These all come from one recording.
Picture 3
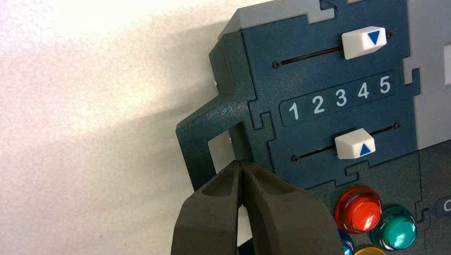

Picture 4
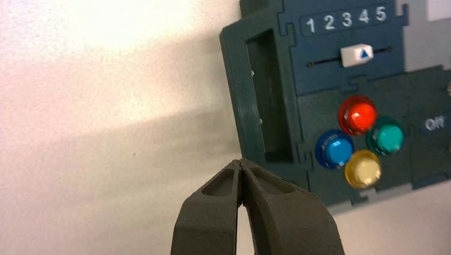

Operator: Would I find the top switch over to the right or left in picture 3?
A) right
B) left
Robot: A
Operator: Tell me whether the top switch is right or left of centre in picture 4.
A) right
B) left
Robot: A
